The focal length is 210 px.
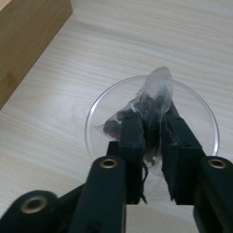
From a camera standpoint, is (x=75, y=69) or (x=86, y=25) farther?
(x=86, y=25)

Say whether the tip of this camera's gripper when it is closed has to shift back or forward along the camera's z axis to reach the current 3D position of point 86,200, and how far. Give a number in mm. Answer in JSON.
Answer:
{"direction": "back", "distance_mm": 56}

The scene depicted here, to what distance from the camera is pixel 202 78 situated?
0.243m

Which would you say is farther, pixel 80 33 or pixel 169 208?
pixel 80 33

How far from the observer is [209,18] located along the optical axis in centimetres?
29.6

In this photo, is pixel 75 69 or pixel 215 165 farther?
pixel 75 69

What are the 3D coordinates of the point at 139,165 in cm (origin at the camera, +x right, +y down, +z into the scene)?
(0.8, 1.8, 7.7)

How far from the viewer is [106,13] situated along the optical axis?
0.307 metres

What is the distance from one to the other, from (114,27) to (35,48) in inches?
4.27

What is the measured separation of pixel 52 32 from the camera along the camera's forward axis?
279mm

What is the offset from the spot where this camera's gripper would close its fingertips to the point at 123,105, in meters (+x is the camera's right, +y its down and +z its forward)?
(-0.009, -0.021, 0.117)

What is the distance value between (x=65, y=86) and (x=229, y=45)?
0.218 meters

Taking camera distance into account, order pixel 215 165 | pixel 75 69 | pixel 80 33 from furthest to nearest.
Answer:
pixel 80 33 > pixel 75 69 > pixel 215 165

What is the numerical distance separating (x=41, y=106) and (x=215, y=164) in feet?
0.655

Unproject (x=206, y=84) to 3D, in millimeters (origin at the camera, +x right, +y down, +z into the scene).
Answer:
(105, -37, 238)

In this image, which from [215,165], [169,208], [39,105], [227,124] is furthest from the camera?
[39,105]

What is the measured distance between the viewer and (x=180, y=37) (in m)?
0.278

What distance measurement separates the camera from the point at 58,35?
0.286m

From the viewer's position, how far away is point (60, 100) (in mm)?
234

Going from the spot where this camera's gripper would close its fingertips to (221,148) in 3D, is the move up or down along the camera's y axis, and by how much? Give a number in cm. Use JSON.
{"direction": "down", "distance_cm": 2.3}

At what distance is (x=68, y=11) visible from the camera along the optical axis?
0.298m

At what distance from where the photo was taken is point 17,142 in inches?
8.34

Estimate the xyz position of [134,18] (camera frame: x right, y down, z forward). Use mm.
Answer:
(26, -139, 299)

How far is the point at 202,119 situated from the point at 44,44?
0.210 metres

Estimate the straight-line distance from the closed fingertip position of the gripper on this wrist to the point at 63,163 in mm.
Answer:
116

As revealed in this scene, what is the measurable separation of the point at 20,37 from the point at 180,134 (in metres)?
0.213

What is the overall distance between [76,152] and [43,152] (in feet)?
0.103
